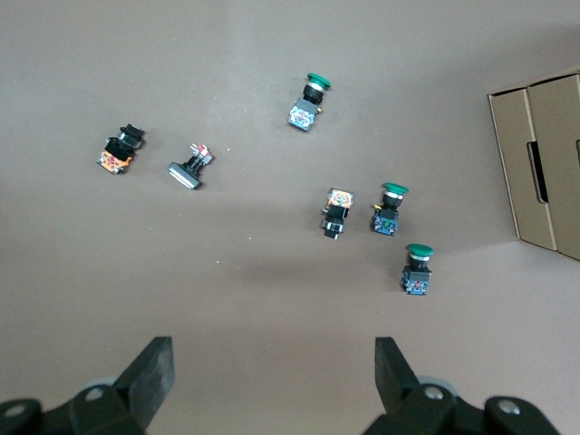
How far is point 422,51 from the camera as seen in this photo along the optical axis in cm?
51.6

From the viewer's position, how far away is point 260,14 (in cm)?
50.6

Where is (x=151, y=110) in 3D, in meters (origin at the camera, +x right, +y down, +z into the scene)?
(-0.213, -0.165, 0.529)

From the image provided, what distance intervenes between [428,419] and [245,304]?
51.4 centimetres

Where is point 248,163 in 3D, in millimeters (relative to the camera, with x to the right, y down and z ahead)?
(-67, -86, 544)

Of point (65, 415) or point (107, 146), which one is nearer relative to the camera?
point (65, 415)

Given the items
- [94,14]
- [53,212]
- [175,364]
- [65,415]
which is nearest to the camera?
[65,415]

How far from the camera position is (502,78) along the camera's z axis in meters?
0.52

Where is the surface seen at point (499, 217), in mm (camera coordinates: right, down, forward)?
(335, -3, 562)

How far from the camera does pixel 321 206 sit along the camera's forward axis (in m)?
0.56

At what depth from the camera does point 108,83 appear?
1.712 feet

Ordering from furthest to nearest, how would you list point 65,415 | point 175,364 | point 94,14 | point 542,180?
point 175,364 → point 94,14 → point 542,180 → point 65,415

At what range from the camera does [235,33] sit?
0.51 metres

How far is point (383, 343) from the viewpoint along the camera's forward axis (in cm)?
13.8

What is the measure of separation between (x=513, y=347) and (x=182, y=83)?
0.70 m

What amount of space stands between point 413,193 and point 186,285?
0.40 m

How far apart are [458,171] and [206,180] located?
15.57 inches

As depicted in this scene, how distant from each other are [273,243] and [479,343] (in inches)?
15.65

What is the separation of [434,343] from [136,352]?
515mm

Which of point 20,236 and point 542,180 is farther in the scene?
point 20,236

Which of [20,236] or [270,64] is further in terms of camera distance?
[20,236]

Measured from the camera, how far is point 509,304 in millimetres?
590

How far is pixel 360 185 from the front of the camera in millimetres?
552
